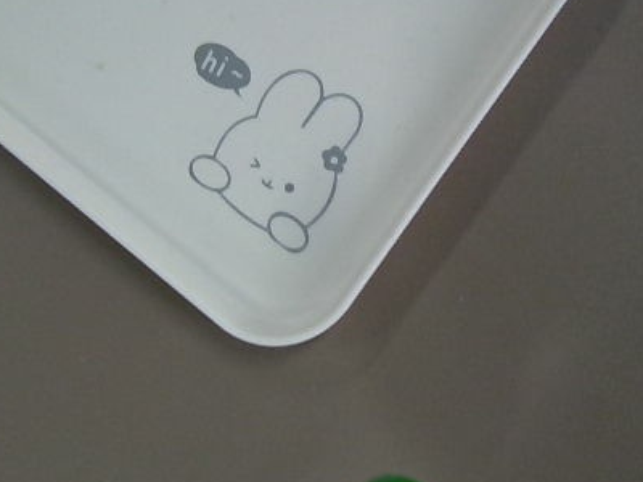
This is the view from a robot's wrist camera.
From this vantage point, how far off is pixel (4,357), in cm?
31.5cm
So how far away from us is pixel (264,288) in this picture, in cm?
29.0cm
Estimate depth: pixel (148,235). Give it in cm.
30.1cm
Camera distance of pixel (539,216), in cm?
26.9cm
At what distance from the camera does pixel (410,381) appear, in cm?
27.4cm
If I'm looking through this camera, how far away is pixel (441,34), in cm?
28.3cm
Tell me how far into the scene pixel (246,254) sits, measured from the camera. Give it in cm.
29.3cm
Pixel (264,288) from pixel (4,357), distance, in cm?
11.6cm
